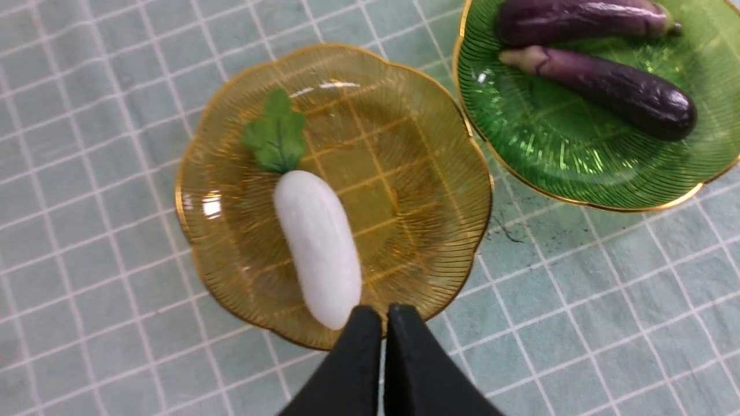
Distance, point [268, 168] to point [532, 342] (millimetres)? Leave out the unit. 256
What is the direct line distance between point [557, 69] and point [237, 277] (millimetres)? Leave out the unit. 315
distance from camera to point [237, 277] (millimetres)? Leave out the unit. 421
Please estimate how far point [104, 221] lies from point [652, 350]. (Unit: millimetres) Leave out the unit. 467
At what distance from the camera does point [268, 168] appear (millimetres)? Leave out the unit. 421
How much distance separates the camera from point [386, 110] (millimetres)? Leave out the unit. 458
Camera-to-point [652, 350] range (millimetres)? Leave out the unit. 417
